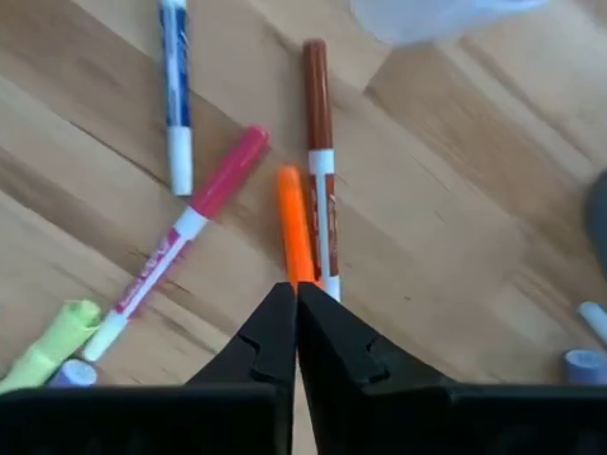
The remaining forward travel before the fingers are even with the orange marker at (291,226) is 3.2 inches.
